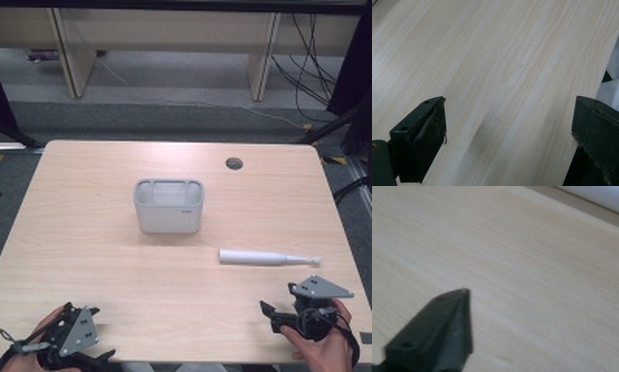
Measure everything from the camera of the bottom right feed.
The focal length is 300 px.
Query: Order the point at x=475, y=309 and the point at x=527, y=207 by distance to the camera: which is closest? Tell me briefly.
Result: Closer: the point at x=475, y=309
Query: From this vantage point, how far off is the point at x=402, y=309, in inches? Answer in a sentence.
Result: Its depth is about 6.9 inches.
Query: Please tell me the depth of the point at x=598, y=298 as seen from the camera. Report lengths in inches. Tell me briefly.
Result: 6.1 inches or so.
Query: The point at x=430, y=260 is less than 10 inches from camera, true? Yes or no?
Result: Yes
